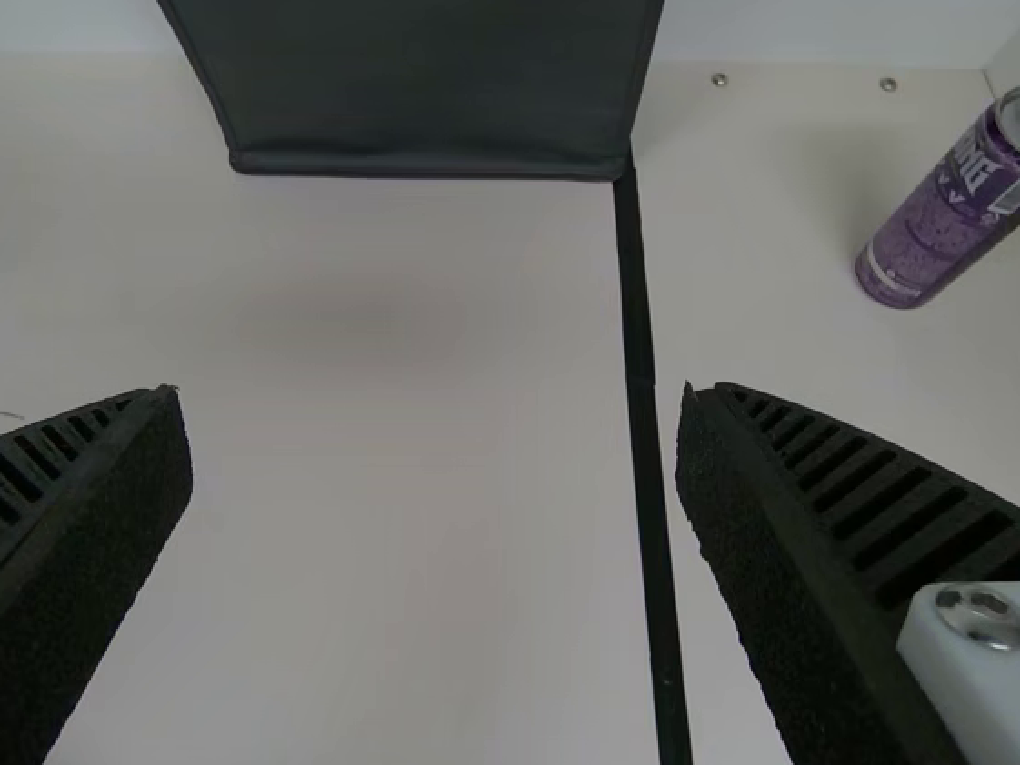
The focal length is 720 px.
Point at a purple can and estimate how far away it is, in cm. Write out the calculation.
Location: (960, 204)
Edge pixels: (937, 164), (1008, 234)
Span in pixels = √((1008 - 937)² + (234 - 164)²) = 100 px
True span ≈ 5.6 cm
Depth = focal length · true span / span in pixels = 720 · 5.6 / 100 = 40.3 cm
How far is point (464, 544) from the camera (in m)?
0.427
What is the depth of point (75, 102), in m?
0.571
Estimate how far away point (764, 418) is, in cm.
10.0
